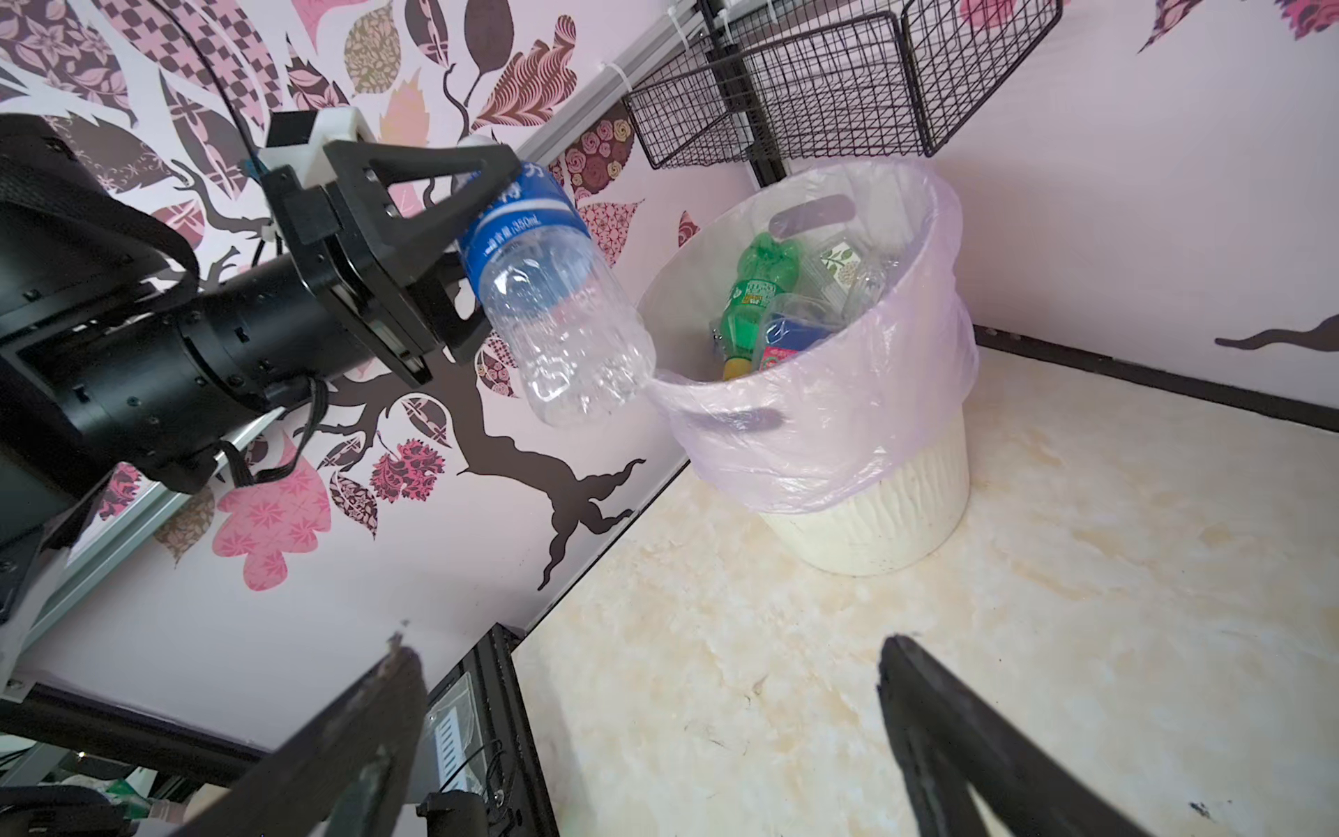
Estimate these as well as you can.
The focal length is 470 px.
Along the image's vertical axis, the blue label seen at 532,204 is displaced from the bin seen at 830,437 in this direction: up.
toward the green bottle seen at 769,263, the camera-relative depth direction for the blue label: farther
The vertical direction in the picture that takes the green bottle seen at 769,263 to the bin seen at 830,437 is down.
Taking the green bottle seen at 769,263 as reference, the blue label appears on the left side in the photo.
